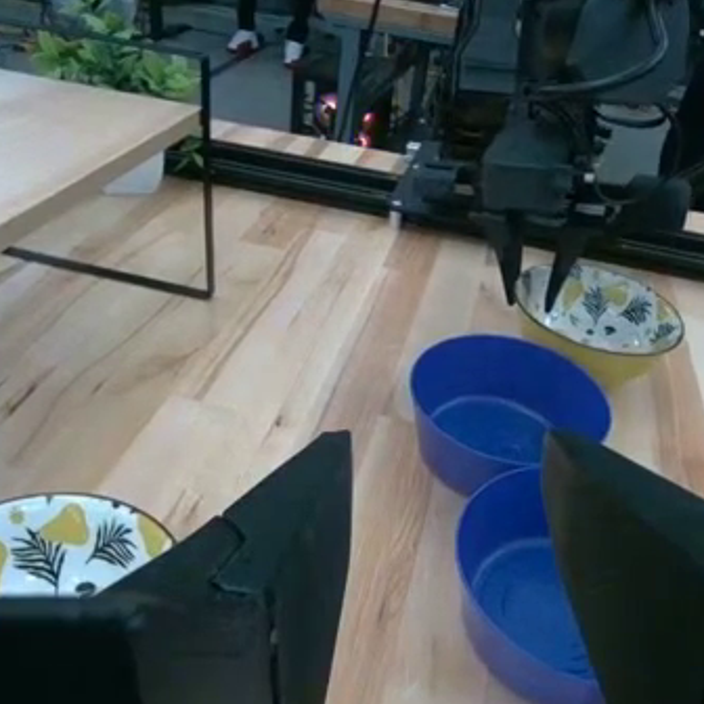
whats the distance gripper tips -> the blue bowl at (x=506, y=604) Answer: 25.9 cm.
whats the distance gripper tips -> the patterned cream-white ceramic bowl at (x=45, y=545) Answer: 25.1 cm.
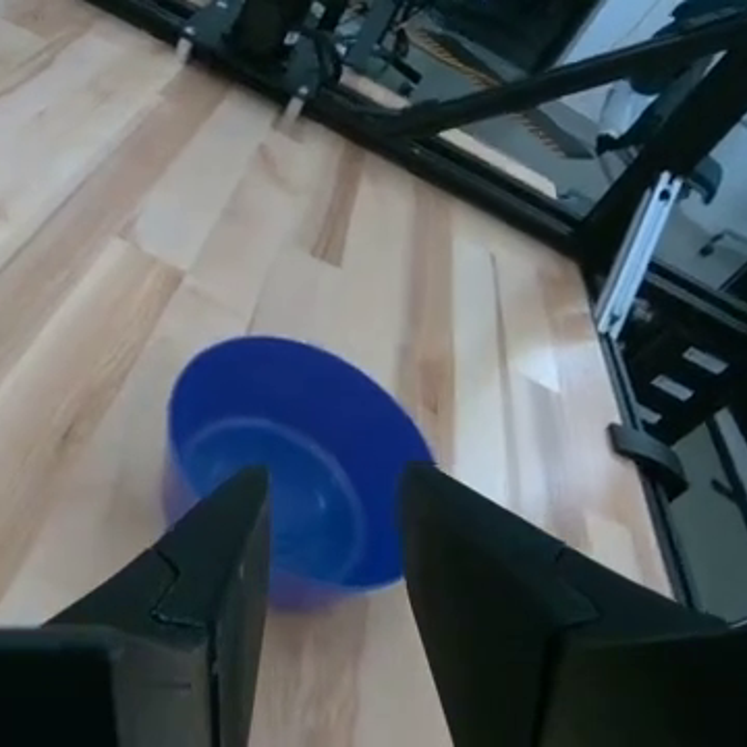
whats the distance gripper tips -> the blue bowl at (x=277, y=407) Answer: 22.0 cm.
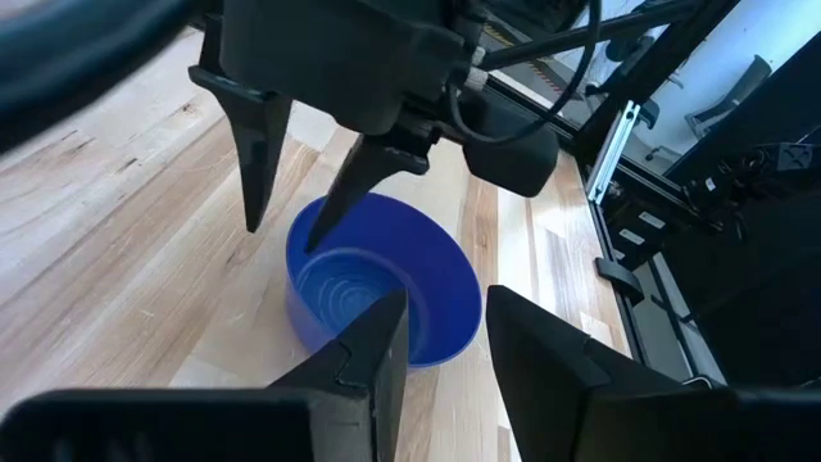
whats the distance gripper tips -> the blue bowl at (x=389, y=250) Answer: 19.4 cm.
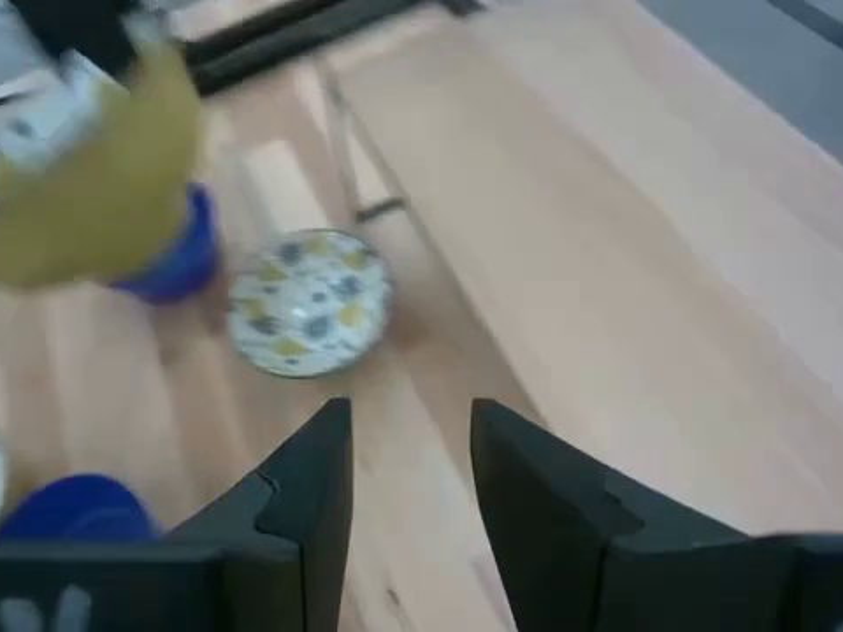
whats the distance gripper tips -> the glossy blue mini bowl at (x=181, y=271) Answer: 38.3 cm.
